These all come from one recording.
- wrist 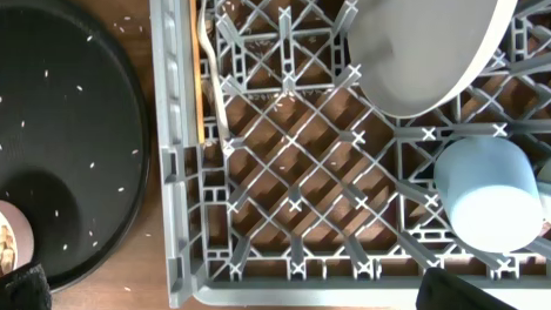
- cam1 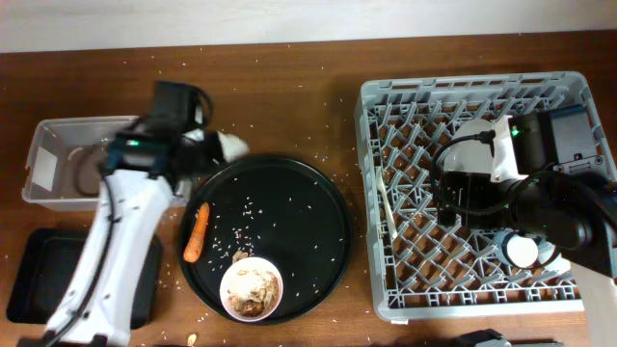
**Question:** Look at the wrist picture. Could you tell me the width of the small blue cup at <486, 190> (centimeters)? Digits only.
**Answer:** 7.3

